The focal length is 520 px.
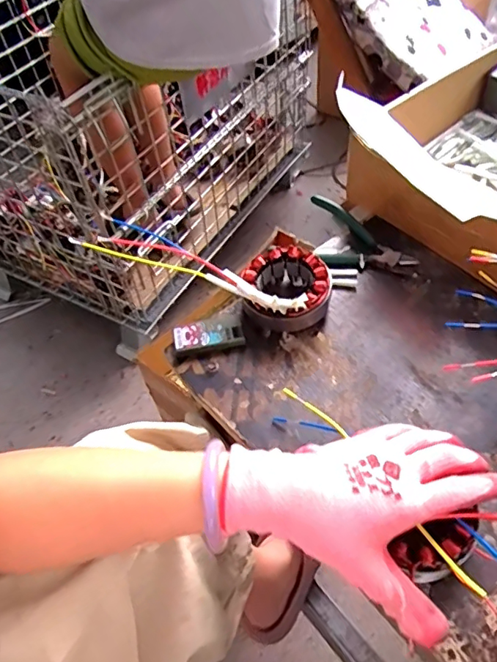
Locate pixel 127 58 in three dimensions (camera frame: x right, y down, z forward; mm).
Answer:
(-175, -393, 745)

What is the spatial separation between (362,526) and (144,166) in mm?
774

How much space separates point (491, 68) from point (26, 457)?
0.673 meters

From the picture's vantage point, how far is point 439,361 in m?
0.474

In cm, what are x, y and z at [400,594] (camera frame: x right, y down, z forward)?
(9.2, 15.9, 31.2)

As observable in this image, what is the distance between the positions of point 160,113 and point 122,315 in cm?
43.8

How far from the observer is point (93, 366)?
1203 millimetres

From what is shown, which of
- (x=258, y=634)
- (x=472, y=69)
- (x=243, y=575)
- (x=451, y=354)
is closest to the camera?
(x=451, y=354)

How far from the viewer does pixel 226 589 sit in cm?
50.1

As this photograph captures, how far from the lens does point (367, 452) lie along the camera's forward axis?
1.145ft

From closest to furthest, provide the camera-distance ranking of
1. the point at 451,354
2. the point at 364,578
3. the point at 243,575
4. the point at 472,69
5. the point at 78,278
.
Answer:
the point at 364,578 < the point at 451,354 < the point at 243,575 < the point at 472,69 < the point at 78,278

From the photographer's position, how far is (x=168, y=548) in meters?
0.405

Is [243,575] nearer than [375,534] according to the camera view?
No

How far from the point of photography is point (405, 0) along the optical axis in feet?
3.611

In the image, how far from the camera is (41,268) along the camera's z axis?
3.896ft

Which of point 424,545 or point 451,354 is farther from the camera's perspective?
point 451,354

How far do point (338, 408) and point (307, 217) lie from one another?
3.408 feet

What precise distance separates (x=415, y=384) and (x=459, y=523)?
5.39 inches

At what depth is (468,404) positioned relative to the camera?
1.475 feet

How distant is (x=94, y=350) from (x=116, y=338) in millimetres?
57

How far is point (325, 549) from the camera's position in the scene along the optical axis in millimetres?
315

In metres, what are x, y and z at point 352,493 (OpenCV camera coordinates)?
(0.064, 0.101, 0.319)

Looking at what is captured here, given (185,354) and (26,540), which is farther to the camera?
(185,354)
